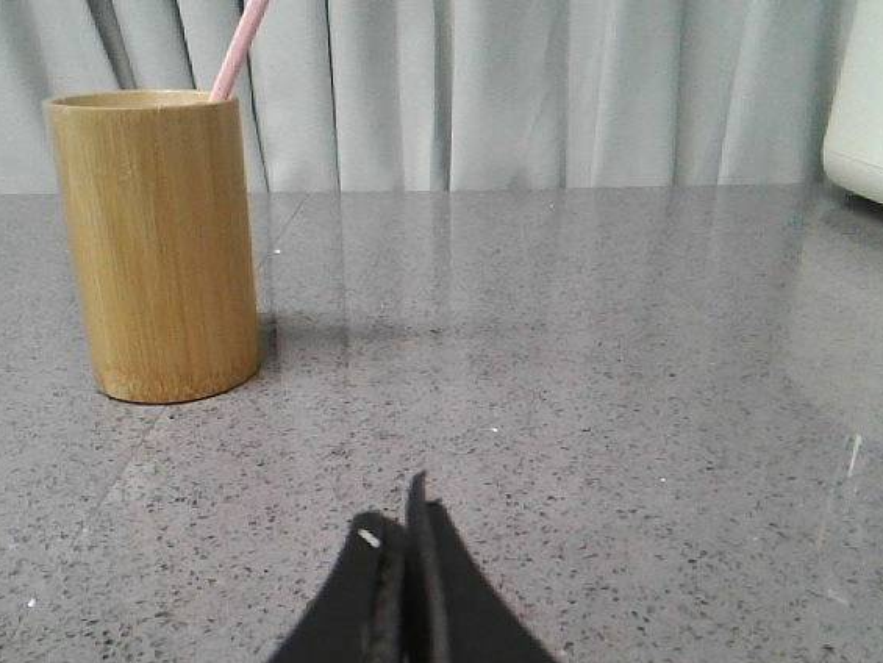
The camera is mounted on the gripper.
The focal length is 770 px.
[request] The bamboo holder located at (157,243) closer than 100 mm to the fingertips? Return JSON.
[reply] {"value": false}
